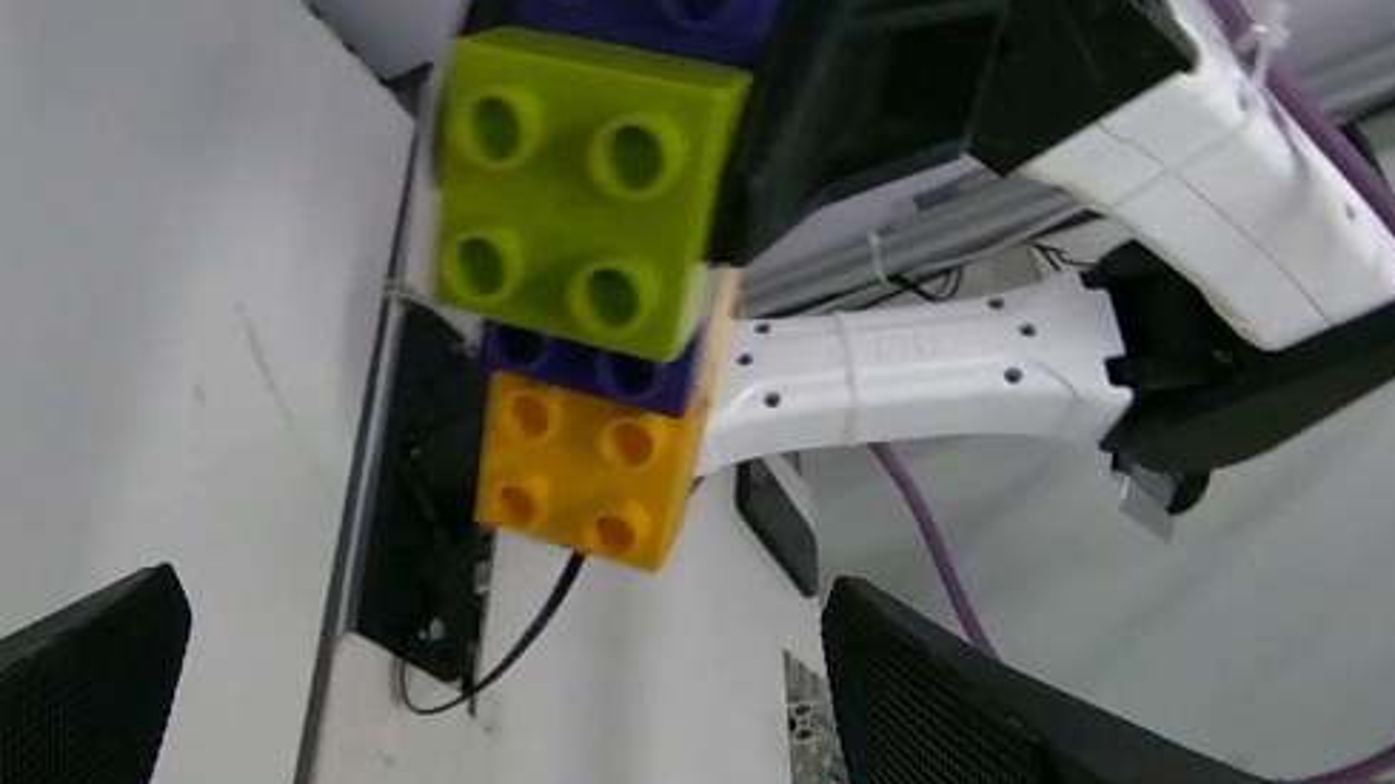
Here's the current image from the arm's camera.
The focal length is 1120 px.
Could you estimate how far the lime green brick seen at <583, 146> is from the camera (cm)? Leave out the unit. 13
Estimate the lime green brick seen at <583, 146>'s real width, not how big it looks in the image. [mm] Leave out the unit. 33
